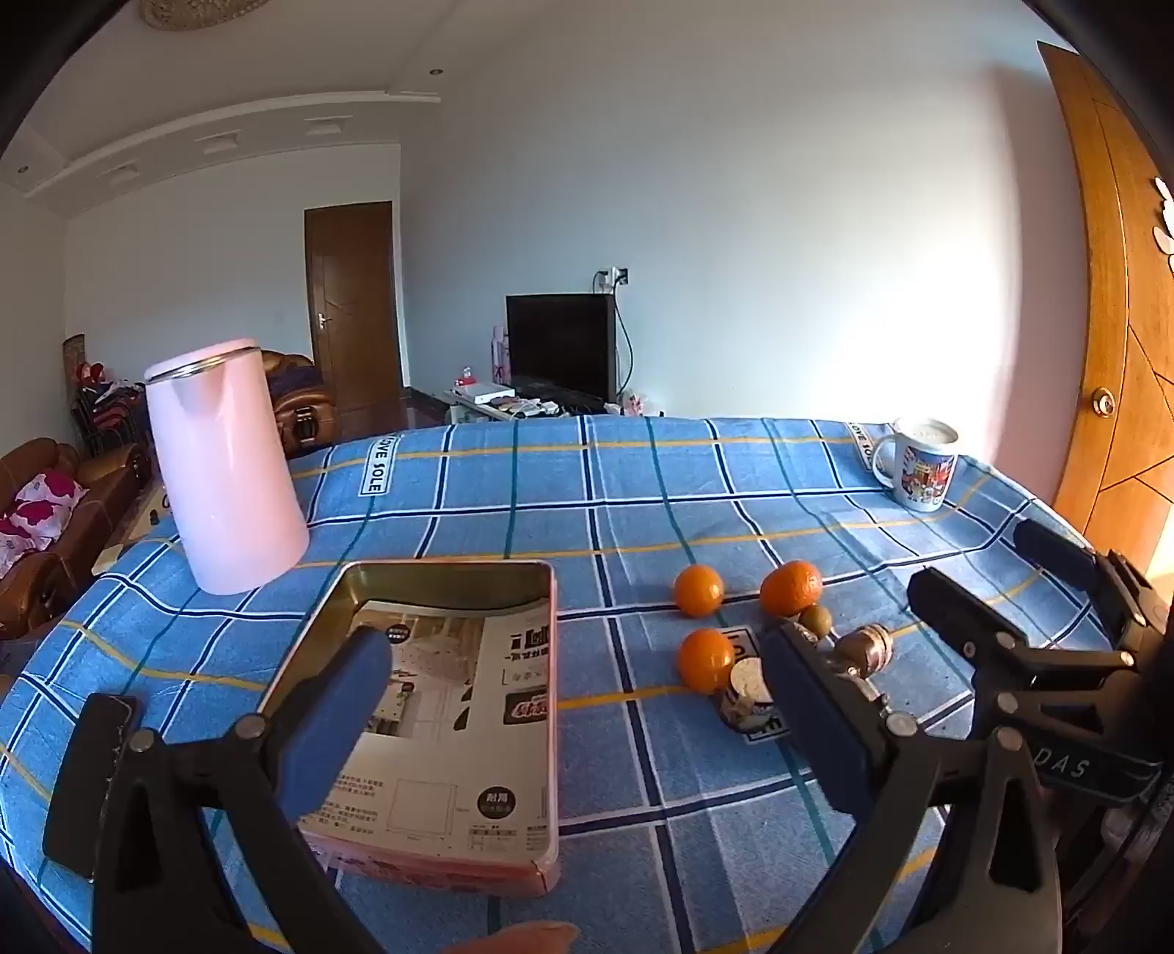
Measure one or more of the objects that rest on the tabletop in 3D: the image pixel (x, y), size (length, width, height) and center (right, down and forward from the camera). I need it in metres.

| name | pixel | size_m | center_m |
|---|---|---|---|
| orange fruit | [705, 659] | [0.031, 0.030, 0.028] | [0.069, 0.110, 0.238] |

